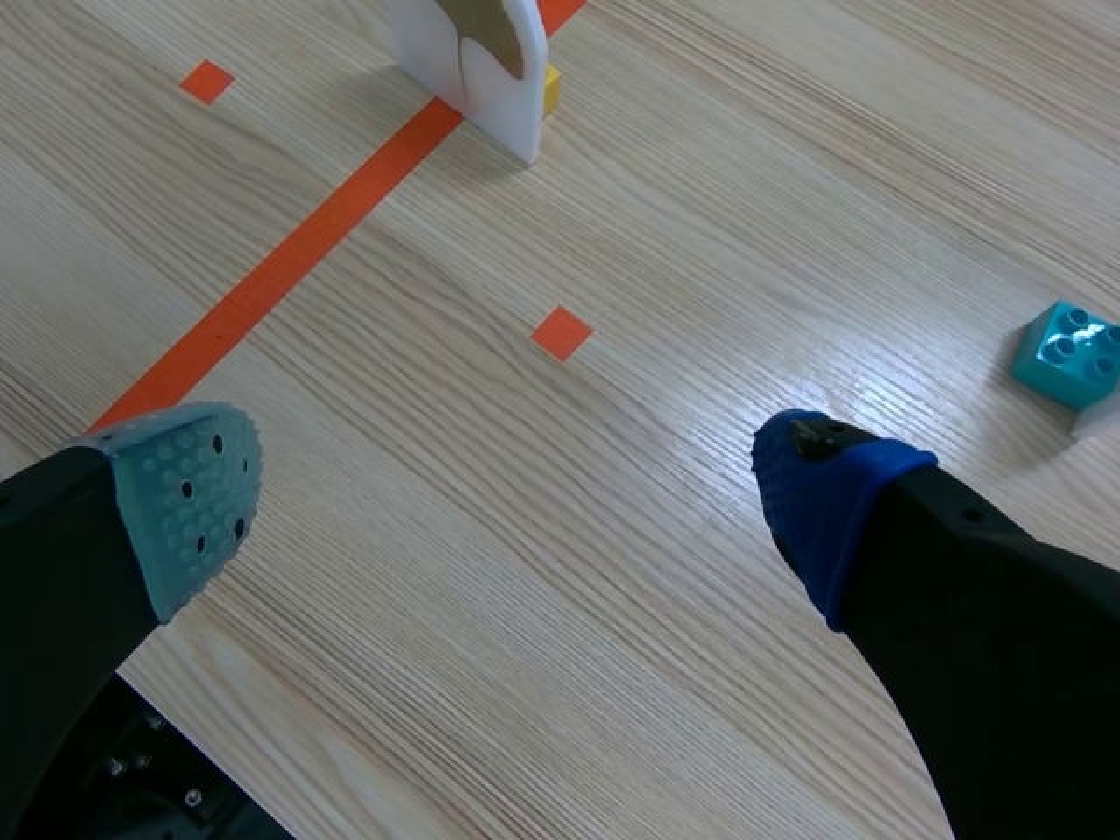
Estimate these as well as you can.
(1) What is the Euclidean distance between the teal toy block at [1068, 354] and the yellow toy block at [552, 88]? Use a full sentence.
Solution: A straight line from the teal toy block at [1068, 354] to the yellow toy block at [552, 88] would be 25.8 cm long.
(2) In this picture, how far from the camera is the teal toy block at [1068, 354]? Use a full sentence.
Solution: In this image, the depth of the teal toy block at [1068, 354] is roughly 28.5 cm.
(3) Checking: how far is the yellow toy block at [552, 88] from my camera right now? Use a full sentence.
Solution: The yellow toy block at [552, 88] appears at a camera distance of 32.6 cm.
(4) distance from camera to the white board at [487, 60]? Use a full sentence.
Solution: The white board at [487, 60] sits 28.8 cm from the camera.
